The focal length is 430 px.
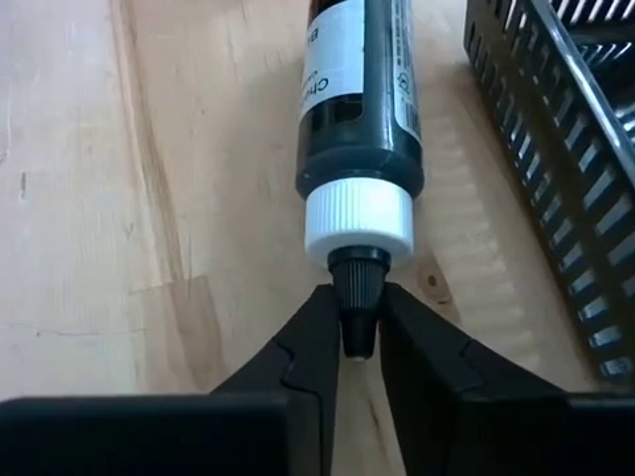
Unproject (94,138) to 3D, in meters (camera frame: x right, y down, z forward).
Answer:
(-0.075, -0.034, 0.146)

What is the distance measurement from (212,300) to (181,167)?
4.7 cm

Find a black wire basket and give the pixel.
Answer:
[621, 158]

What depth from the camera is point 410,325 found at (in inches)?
3.20

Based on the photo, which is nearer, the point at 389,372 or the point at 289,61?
the point at 389,372

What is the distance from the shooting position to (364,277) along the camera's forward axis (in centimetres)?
10.1

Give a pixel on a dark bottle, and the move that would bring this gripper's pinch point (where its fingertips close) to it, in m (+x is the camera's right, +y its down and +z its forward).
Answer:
(355, 91), offset (-0.003, -0.056, 0.002)

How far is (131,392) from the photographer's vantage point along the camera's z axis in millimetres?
111

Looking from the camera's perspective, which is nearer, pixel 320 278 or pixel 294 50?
pixel 320 278

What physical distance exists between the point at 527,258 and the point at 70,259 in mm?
135

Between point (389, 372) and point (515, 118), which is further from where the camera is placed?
point (515, 118)

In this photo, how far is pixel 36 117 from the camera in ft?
0.491

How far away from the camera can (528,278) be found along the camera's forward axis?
0.409 ft

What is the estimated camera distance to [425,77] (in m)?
0.159

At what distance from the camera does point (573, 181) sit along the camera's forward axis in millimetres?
104

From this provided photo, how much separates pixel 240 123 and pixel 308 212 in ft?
0.179

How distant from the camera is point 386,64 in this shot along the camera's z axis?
115 mm

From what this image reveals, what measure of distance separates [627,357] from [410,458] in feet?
0.190

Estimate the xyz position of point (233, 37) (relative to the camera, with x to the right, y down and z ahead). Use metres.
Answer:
(-0.032, -0.078, 0.167)
